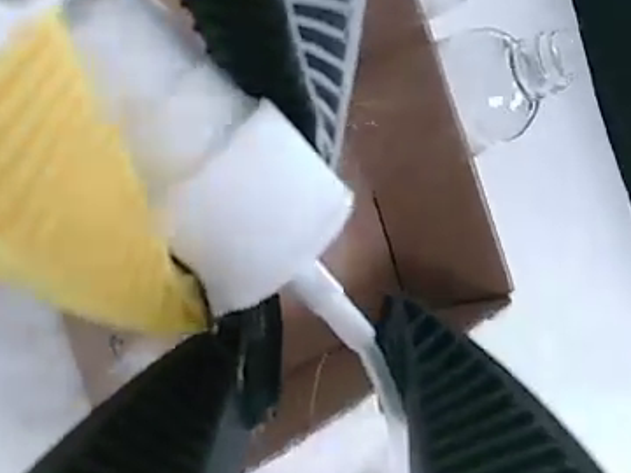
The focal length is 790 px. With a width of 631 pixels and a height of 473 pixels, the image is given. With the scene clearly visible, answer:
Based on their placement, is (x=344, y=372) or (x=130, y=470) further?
(x=344, y=372)

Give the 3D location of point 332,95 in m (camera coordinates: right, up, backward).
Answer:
(0.002, 0.020, -0.110)

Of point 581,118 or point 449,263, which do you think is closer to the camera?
point 449,263

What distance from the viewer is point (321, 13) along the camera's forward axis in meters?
0.10

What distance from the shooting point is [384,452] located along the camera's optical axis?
30.9cm

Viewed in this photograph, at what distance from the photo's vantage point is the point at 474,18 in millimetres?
421

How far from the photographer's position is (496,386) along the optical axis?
0.10 meters

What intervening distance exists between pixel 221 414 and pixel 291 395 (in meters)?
0.17

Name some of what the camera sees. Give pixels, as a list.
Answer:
- collar (253, 219)

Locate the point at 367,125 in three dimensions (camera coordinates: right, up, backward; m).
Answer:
(0.022, 0.047, -0.333)

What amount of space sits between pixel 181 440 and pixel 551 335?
12.93 inches

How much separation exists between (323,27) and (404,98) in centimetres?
22.2

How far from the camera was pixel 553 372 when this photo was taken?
391mm

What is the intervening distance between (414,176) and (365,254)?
0.04 metres

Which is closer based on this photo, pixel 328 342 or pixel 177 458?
pixel 177 458

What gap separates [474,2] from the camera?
42.6 centimetres

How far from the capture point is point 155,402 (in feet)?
0.35

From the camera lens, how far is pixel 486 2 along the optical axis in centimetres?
43.2
